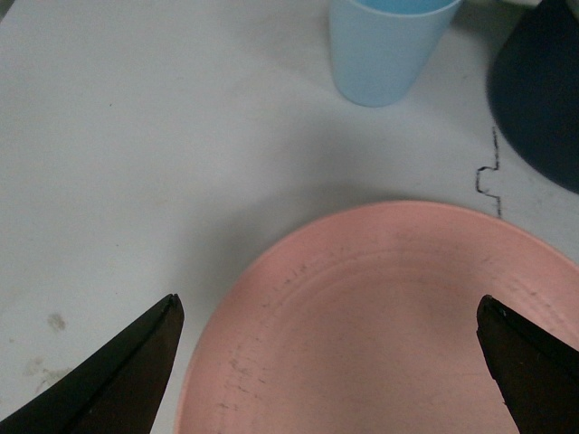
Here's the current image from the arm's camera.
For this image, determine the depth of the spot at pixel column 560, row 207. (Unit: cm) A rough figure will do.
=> About 22 cm.
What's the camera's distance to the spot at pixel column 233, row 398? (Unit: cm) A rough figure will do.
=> 18 cm or so.
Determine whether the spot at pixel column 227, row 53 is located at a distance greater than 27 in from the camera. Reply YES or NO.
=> NO
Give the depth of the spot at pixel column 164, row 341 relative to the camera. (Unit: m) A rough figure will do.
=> Estimated at 0.09 m.
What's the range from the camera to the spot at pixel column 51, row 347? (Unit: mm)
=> Looks like 204 mm.
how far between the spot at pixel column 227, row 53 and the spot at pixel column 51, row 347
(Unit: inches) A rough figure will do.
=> It comes to 9 in.
